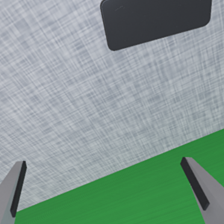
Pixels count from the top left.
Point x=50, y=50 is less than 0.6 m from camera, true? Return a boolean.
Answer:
true
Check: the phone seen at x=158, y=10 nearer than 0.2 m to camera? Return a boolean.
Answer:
false
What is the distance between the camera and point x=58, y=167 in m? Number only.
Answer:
0.472
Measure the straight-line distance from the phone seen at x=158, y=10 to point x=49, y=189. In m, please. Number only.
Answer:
0.447
